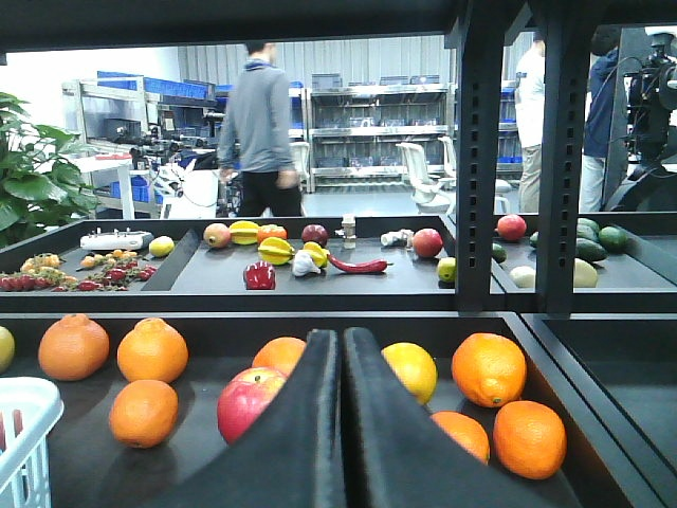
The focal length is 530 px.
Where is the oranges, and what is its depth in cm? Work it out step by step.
Location: (488, 369)
Edges: (452, 370), (526, 370)
Size in the image = 526 − 452 = 74 px
Real size ≈ 9.0 cm
Depth = focal length × real size ÷ size in the image = 530 × 9.0 ÷ 74 = 64.5 cm
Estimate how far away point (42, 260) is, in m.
1.315
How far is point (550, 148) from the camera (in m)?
0.773
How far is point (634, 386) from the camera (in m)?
0.712
